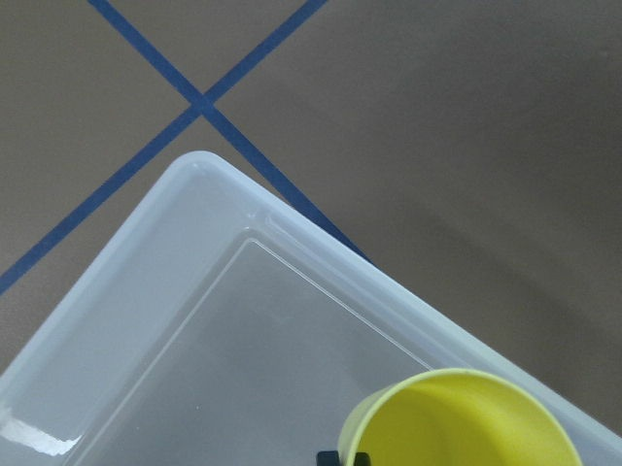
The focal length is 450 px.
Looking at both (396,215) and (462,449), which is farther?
(396,215)

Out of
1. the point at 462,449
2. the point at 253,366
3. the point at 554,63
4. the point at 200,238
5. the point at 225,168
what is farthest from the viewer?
the point at 554,63

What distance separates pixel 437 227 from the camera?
0.271m

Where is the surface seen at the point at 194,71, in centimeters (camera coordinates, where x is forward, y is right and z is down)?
(30.0, -7.7, -10.9)

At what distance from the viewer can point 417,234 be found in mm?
271

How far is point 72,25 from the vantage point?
1.023 ft

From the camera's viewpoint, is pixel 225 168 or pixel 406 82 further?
pixel 406 82

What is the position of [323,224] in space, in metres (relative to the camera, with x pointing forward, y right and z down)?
(0.275, 0.007, -0.007)

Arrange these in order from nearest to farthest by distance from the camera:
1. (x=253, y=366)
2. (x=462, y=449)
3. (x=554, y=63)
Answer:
(x=462, y=449) → (x=253, y=366) → (x=554, y=63)

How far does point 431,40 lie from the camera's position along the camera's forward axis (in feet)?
0.963

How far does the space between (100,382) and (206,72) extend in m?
0.201

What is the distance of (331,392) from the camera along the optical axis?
0.840 ft

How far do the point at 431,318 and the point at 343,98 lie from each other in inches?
6.80

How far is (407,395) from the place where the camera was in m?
0.217

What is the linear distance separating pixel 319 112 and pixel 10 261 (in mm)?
216

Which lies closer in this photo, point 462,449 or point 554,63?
point 462,449

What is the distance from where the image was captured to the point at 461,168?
0.907ft

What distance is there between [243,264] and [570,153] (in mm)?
210

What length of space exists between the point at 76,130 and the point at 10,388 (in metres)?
0.184

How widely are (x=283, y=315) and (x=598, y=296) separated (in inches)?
7.13

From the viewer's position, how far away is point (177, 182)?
0.182 metres

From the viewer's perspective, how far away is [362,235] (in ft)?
0.894

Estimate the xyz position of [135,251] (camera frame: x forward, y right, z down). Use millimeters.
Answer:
(190, -74, 7)
